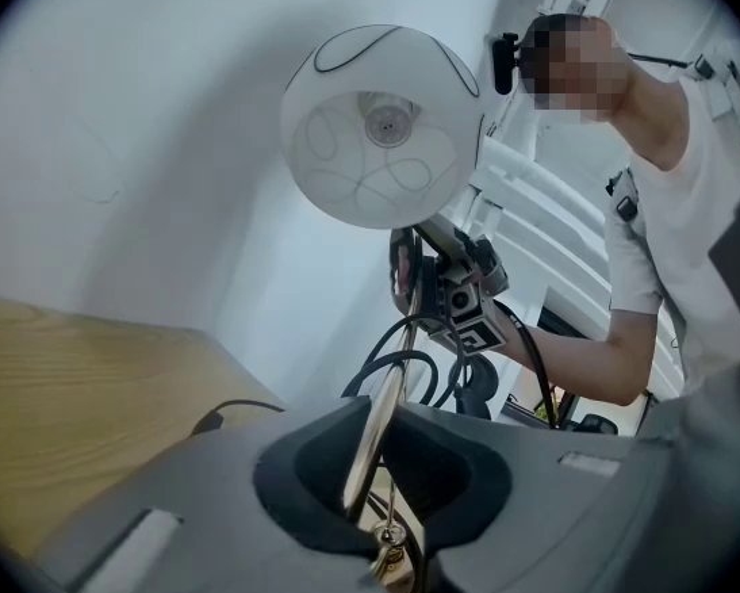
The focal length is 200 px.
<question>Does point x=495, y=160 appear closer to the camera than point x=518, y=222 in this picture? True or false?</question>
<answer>True.</answer>
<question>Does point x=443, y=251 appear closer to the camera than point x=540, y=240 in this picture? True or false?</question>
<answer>True.</answer>
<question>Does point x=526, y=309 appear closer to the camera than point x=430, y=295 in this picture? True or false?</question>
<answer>False.</answer>
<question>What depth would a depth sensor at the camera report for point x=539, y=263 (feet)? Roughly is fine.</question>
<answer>4 ft.</answer>
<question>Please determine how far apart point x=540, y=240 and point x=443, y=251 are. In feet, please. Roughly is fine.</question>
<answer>5 ft.</answer>
